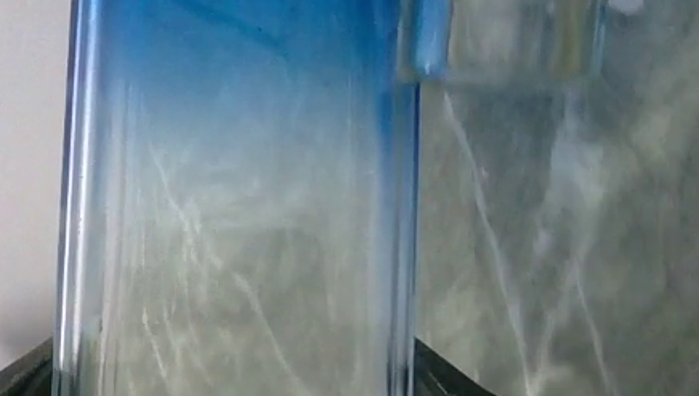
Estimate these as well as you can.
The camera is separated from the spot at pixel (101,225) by 0.109 metres.
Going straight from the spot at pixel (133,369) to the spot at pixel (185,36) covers 0.056 metres.
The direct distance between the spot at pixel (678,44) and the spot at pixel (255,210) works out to 0.079 metres.
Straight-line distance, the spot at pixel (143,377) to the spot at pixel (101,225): 0.025 metres.
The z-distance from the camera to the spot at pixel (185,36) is 0.117 metres.
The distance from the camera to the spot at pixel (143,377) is 0.105 metres.
